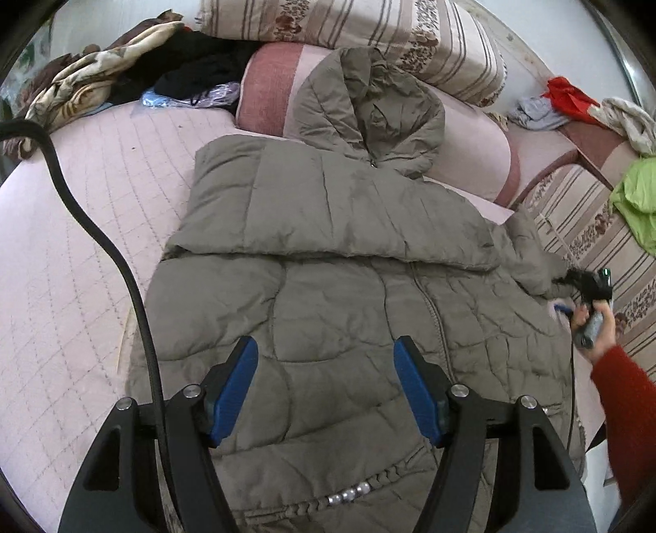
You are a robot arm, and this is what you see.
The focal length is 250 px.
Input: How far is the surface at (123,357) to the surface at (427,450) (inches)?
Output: 9.3
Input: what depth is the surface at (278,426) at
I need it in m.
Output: 0.129
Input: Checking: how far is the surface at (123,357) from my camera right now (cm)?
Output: 14.3
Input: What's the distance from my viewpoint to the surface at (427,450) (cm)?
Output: 13.3
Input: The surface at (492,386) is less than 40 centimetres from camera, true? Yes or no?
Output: yes
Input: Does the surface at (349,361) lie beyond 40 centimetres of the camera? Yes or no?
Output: no
